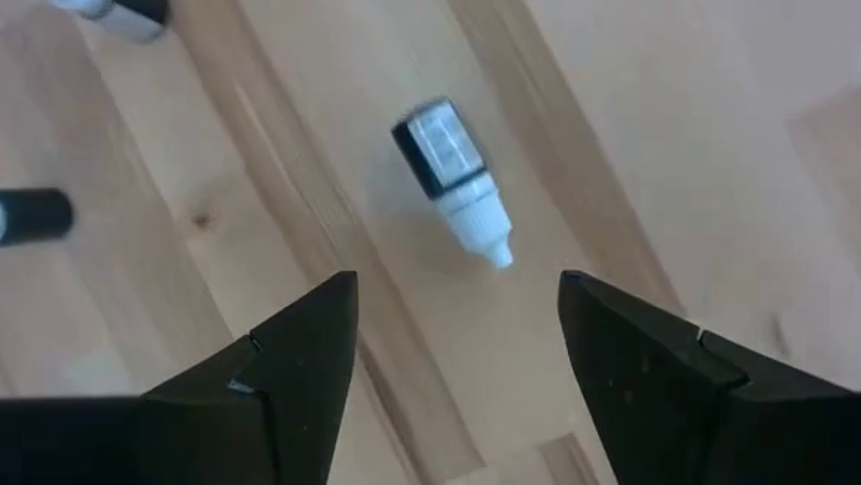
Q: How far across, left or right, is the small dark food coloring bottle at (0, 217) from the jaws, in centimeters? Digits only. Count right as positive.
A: -13.9
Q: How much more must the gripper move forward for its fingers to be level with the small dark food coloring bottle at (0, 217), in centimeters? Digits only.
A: 4.0
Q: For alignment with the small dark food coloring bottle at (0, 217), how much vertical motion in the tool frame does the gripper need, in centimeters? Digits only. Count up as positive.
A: +0.4
